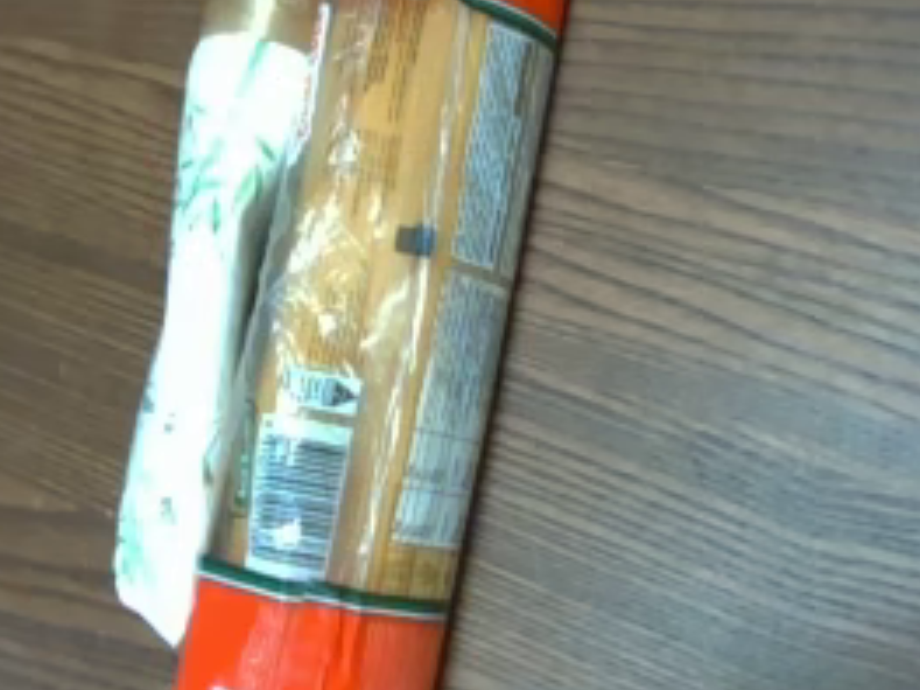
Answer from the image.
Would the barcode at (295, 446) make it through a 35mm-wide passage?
Yes
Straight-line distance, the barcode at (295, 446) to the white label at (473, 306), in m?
~0.069m
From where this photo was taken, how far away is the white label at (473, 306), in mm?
~347mm
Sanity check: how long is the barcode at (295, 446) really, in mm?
~43mm
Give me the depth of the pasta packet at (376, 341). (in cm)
~32.9cm
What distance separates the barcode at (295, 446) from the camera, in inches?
~12.6in
